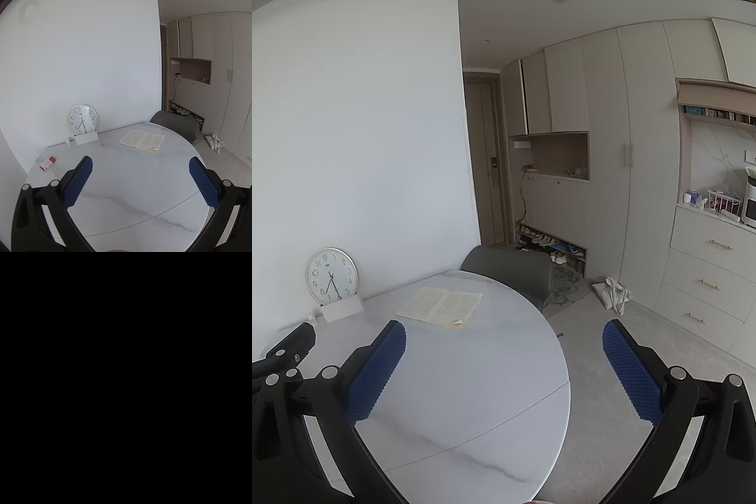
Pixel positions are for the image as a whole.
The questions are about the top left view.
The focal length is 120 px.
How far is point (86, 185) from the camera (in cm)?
55.8
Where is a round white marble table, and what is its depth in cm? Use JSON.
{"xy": [123, 186], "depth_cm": 56.8}
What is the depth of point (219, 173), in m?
1.34
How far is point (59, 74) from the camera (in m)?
0.65
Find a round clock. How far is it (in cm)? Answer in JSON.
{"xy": [82, 119], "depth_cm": 86.5}
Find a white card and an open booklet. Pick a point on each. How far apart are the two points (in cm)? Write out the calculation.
White card: pixel (86, 138), depth: about 88.3 cm
Open booklet: pixel (142, 138), depth: about 92.0 cm
Offset in the image plane: about 44.5 cm
Depth offset = 92.0 - 88.3 = 3.7 cm
Distance = sqrt(offset in the image plane^2 + depth offset^2) = sqrt(44.5^2 + 3.7^2) = 44.7 cm
